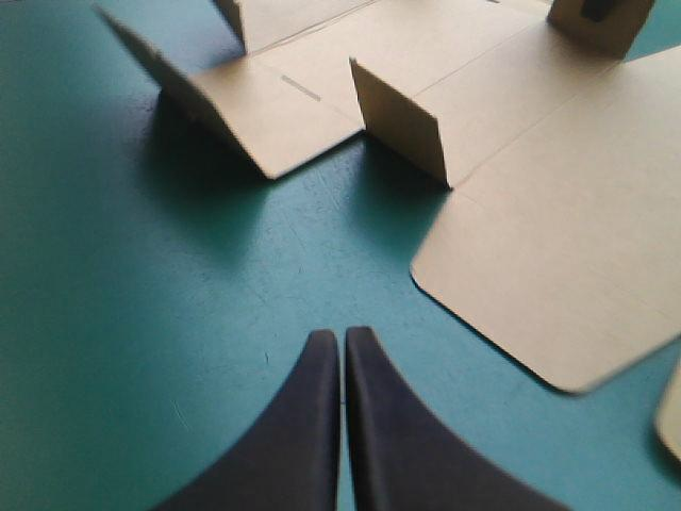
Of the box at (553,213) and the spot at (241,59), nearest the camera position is the box at (553,213).
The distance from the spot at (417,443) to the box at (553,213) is 37.4 cm.
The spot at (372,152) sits 45.7 cm from the camera.
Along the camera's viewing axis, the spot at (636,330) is 33.6 cm out.
